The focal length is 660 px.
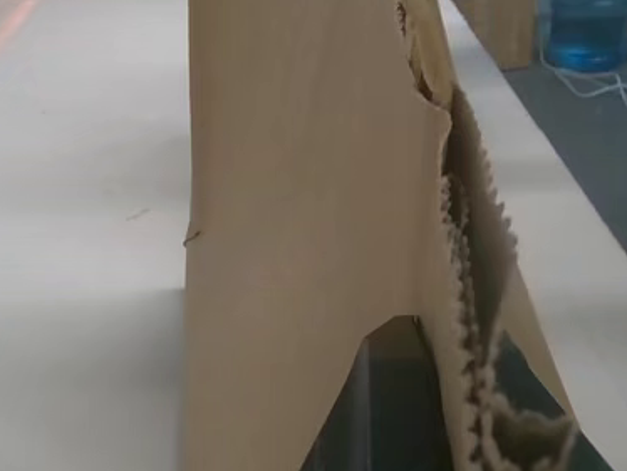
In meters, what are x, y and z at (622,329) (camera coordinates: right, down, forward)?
(0.104, 0.031, 0.214)

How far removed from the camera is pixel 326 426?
2.72 inches

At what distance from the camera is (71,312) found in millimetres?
257

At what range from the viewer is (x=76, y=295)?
0.265 m

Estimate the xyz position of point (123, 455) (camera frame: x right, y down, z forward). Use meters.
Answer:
(-0.057, 0.066, 0.198)

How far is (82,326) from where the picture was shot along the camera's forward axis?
250mm

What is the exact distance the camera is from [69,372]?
230 mm

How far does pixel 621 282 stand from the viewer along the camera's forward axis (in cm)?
23.3

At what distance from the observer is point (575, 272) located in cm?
24.2

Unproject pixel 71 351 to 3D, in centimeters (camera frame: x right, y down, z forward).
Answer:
(-8.6, 4.2, 23.9)

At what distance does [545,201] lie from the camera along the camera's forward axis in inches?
11.08

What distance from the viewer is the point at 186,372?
0.219 meters
